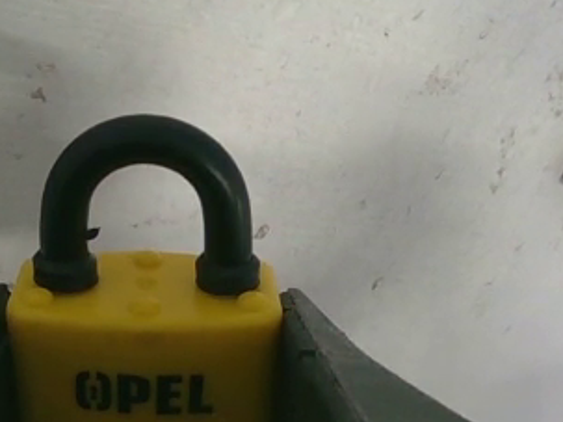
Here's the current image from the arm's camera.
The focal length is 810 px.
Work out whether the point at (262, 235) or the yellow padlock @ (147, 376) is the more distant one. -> It would be the point at (262, 235).
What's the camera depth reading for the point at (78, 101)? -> About 175 mm.
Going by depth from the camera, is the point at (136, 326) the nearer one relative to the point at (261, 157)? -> yes
